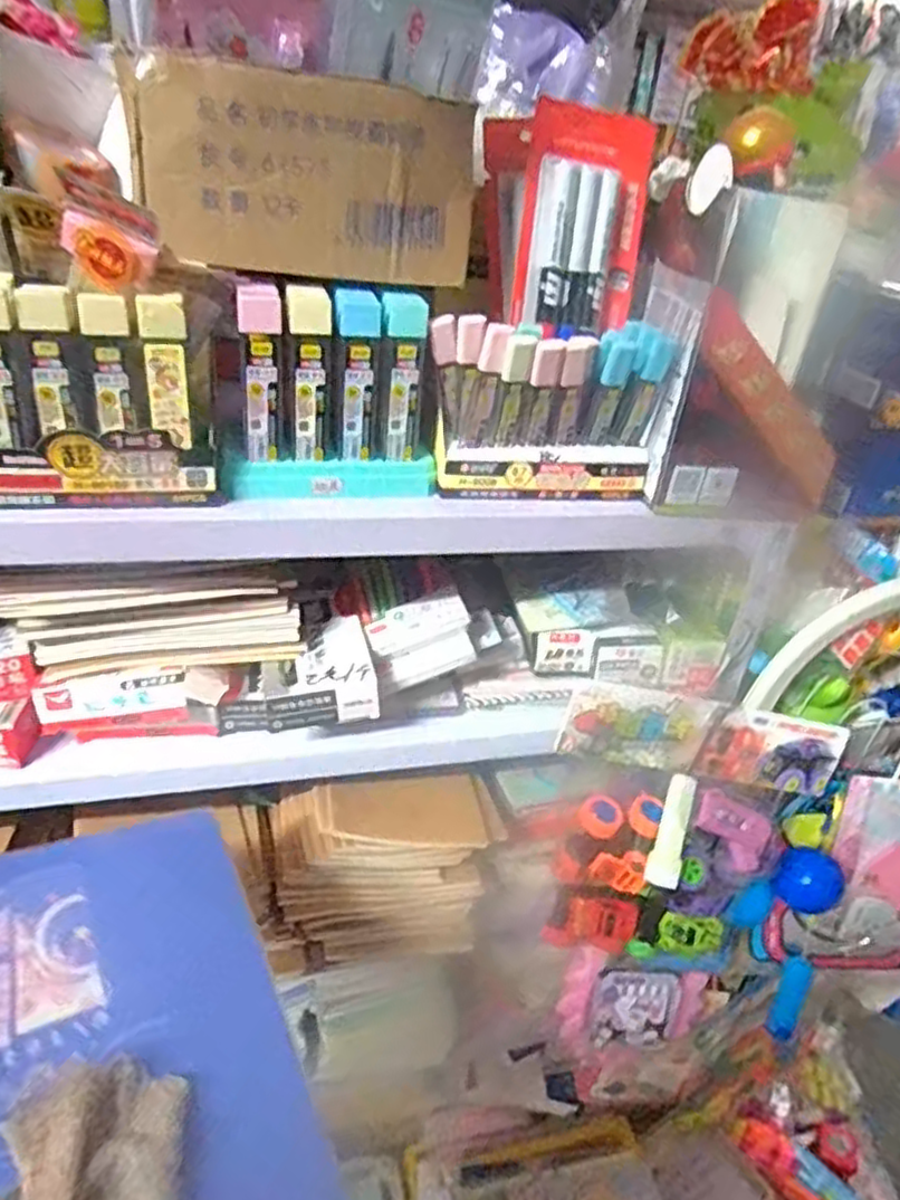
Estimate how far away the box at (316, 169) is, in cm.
44.5
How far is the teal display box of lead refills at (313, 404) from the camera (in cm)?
50.2
